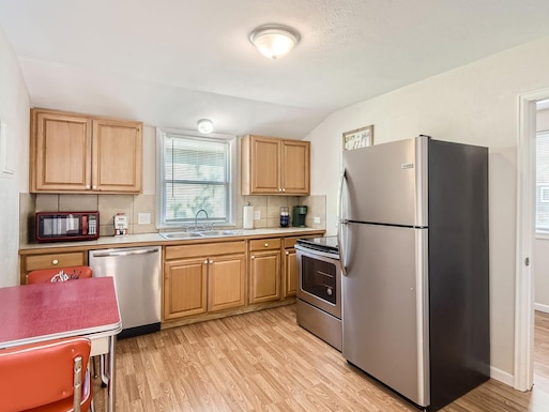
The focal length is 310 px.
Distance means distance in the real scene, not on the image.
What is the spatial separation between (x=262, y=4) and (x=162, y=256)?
2435 mm

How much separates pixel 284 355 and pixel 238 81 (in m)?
2.52

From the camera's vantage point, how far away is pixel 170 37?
215 cm

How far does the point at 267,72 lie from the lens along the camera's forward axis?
2722 mm

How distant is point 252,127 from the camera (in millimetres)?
4063

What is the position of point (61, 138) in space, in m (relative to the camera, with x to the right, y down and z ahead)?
(-2.02, -0.65, 3.09)

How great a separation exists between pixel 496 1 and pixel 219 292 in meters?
3.33

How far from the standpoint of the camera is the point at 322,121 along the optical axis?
4.16 metres

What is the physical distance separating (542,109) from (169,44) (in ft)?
13.5

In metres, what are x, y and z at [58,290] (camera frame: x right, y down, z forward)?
(-1.30, 0.51, 1.96)

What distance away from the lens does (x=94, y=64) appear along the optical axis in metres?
2.63

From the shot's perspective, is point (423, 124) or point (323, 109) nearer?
point (423, 124)

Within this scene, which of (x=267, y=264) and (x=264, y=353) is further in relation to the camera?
(x=267, y=264)

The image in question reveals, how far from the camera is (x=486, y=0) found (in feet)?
5.39

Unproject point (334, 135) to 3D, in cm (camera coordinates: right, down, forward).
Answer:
(77, -90, 396)

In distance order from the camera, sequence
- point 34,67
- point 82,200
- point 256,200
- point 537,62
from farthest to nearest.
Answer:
point 256,200 → point 82,200 → point 34,67 → point 537,62

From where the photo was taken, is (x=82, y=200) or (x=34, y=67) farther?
(x=82, y=200)

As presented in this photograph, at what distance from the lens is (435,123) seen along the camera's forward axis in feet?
8.88

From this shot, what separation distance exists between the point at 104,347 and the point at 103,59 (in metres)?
2.15

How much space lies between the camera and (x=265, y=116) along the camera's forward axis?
3880mm

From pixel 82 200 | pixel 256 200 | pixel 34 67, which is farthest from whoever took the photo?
pixel 256 200

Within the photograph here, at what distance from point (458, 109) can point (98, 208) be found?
3.63 m

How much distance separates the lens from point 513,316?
220cm
